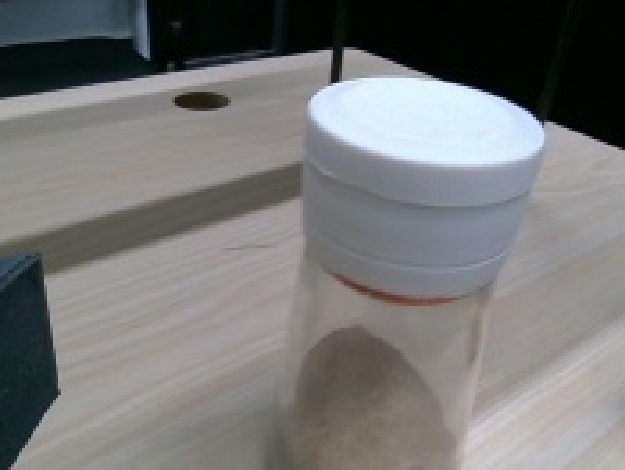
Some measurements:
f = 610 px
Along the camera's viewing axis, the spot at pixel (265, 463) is 26.0 cm out.
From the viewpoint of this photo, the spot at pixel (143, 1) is 183.4 cm away.
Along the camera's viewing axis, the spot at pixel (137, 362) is 30.5 cm out.
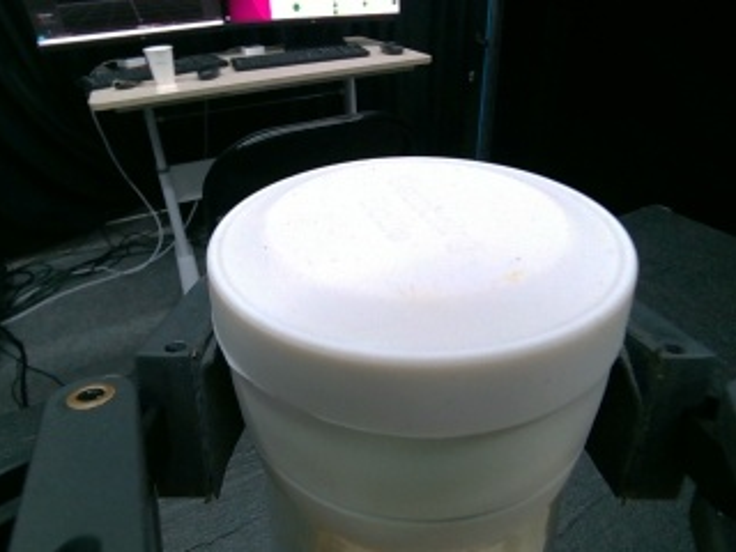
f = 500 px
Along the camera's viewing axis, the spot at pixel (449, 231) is 7.7 cm out.
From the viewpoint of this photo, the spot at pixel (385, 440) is 6.1 cm away.
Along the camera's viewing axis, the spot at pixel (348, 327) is 6.0 cm out.
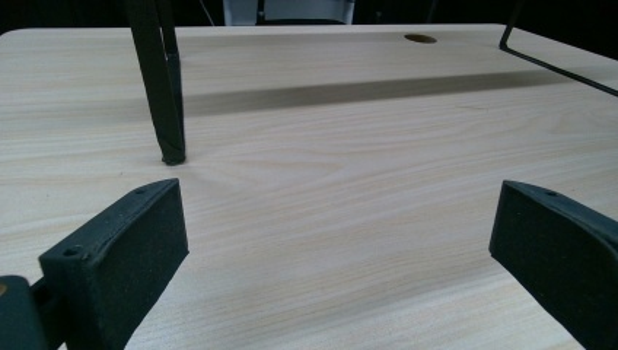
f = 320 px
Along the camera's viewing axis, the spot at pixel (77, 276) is 5.3 cm out.
